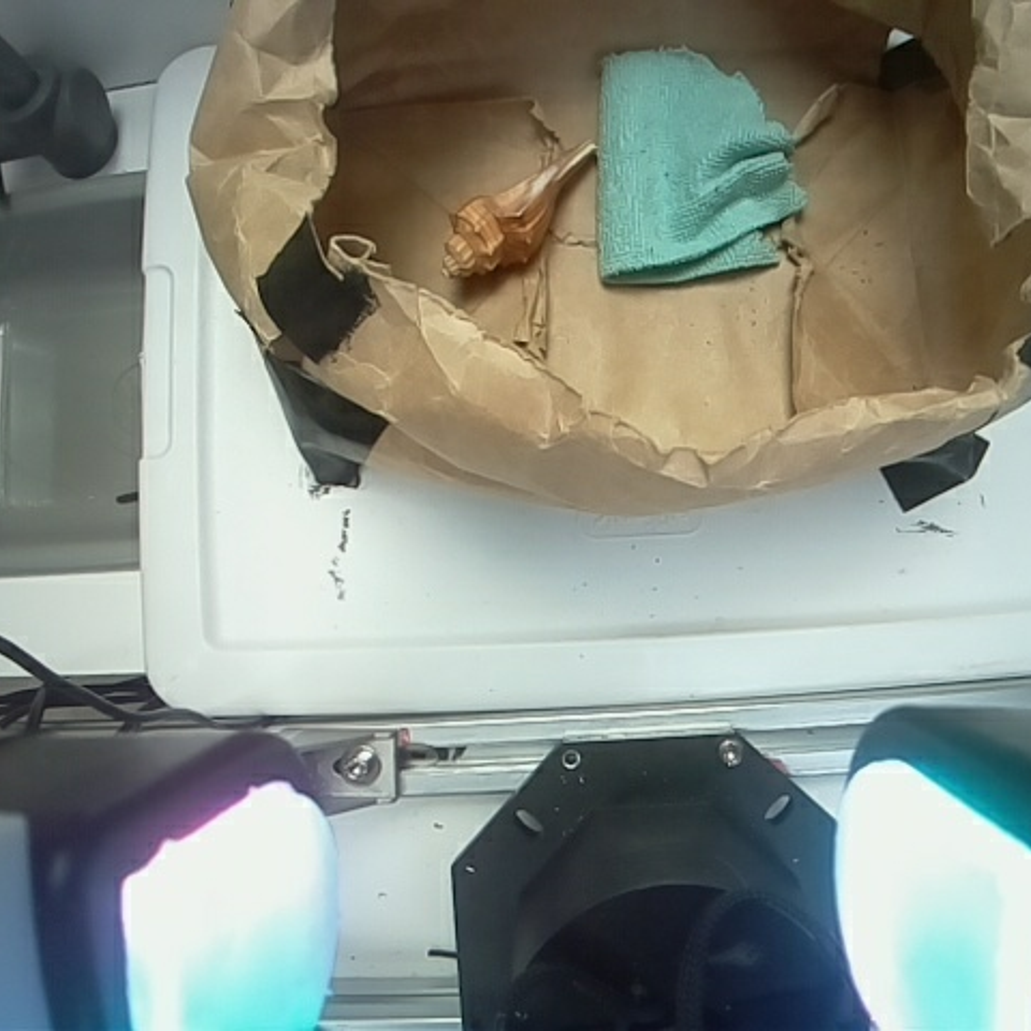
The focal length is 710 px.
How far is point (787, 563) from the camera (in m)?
0.283
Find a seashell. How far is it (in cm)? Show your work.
Pixel: (510, 213)
Edge pixels: (509, 188), (539, 248)
Size in pixels = √((539 − 509)² + (248 − 188)²) = 67 px
Real size ≈ 2.6 cm
Distance = focal length × real size / size in pixels = 710 × 2.6 / 67 = 27.6 cm
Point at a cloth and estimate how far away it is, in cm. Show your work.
Pixel: (684, 164)
Edge pixels: (702, 54), (702, 278)
Size in pixels = 278 − 54 = 224 px
Real size ≈ 9.2 cm
Distance = focal length × real size / size in pixels = 710 × 9.2 / 224 = 29.2 cm
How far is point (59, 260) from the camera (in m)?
0.348
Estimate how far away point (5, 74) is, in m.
0.265
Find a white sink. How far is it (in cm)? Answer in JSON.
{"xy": [35, 409], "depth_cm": 36.8}
